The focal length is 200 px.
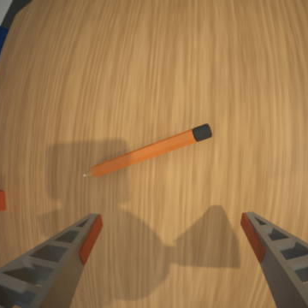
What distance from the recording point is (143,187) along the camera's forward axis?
0.156 m

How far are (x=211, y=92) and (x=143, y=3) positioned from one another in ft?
0.422

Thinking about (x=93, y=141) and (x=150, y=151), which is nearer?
(x=150, y=151)

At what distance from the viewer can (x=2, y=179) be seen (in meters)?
0.269

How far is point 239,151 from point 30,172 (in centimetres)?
23.9

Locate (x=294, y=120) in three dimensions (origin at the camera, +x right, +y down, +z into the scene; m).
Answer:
(0.093, -0.023, 0.112)

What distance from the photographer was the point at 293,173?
111mm

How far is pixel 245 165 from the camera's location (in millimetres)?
125

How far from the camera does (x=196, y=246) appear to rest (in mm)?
136

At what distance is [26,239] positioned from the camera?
0.761 ft

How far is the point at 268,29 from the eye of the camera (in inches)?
4.73

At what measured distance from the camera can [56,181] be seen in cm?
20.1

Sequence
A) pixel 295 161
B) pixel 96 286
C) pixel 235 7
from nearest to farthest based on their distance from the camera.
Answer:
pixel 295 161
pixel 235 7
pixel 96 286

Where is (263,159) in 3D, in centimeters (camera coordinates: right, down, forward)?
(7.2, 0.4, 12.0)

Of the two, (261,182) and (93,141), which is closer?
(261,182)

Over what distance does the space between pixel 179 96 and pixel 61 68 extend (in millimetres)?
159

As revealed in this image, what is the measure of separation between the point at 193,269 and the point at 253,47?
174mm

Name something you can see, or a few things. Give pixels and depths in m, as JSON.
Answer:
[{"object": "pencil", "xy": [152, 150], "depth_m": 0.144}]
